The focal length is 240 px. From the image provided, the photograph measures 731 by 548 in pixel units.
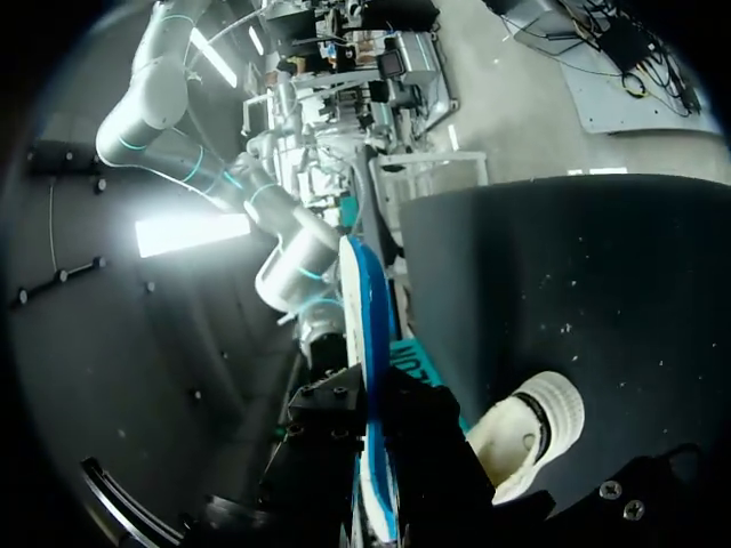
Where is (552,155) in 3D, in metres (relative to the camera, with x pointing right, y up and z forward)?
(0.755, 0.522, 0.698)

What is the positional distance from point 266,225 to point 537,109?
1.141 meters

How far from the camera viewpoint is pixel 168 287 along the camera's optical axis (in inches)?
83.05

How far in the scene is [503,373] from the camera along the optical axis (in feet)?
0.795

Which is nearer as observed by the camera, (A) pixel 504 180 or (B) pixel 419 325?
(B) pixel 419 325

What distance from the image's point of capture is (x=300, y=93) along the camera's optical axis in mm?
1567

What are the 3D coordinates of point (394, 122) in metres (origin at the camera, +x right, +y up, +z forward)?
(0.295, 2.046, 2.647)

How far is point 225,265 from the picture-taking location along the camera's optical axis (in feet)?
11.383

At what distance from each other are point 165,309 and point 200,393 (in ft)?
3.981

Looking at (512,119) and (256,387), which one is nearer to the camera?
(512,119)

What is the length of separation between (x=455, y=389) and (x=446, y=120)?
6.071ft

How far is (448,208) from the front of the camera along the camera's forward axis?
330 mm

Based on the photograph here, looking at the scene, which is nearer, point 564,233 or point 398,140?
point 564,233

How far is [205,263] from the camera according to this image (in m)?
2.901

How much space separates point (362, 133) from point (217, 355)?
13.702 ft

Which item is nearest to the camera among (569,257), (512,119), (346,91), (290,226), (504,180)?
(569,257)

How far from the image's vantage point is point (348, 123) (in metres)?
3.230

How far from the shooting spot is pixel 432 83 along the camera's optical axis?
4.352 feet

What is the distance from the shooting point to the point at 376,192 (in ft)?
3.919

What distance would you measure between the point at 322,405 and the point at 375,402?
1.07 inches

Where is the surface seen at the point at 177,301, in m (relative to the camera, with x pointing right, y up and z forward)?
(-2.383, -0.266, 2.248)

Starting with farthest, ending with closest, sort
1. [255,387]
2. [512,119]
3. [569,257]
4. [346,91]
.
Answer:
[255,387]
[346,91]
[512,119]
[569,257]

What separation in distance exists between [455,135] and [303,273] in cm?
167.1
